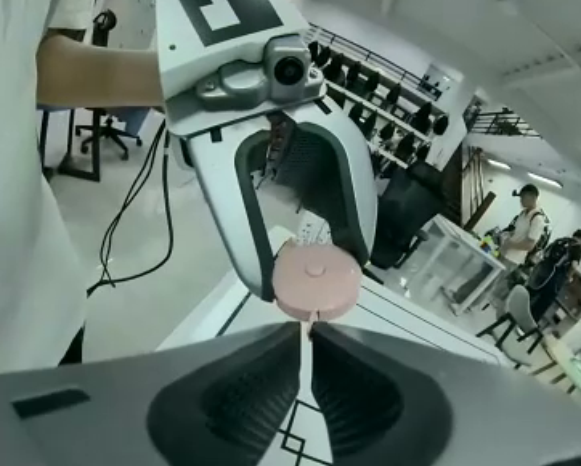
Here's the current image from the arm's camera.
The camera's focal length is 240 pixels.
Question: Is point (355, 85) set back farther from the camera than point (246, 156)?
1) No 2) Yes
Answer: 2) Yes

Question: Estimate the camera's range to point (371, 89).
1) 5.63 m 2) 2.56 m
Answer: 2) 2.56 m

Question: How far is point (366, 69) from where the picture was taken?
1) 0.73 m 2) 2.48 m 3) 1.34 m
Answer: 2) 2.48 m

